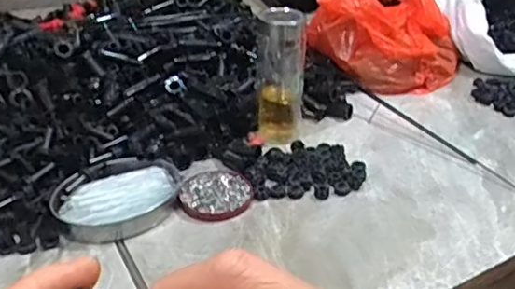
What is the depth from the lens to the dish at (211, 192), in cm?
68.1
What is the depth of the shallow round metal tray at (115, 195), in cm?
65.0
